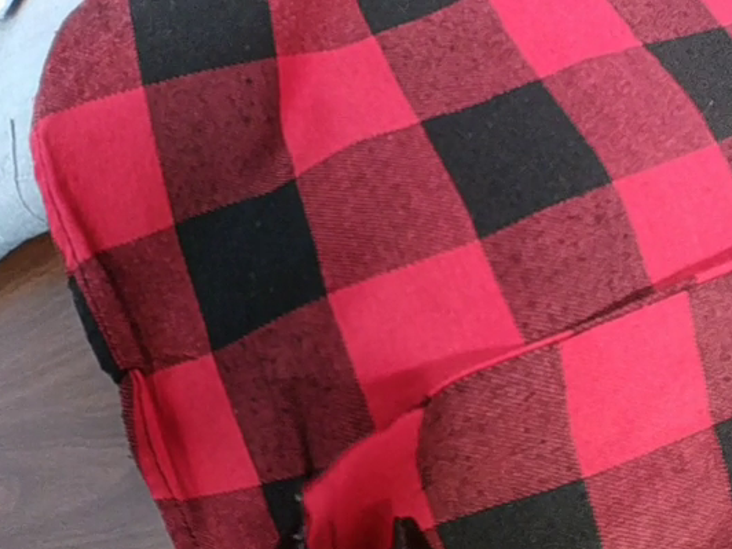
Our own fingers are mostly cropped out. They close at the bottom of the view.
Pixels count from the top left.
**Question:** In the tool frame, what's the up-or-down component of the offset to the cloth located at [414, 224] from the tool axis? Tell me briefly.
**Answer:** Around 2.2 in up, I think.

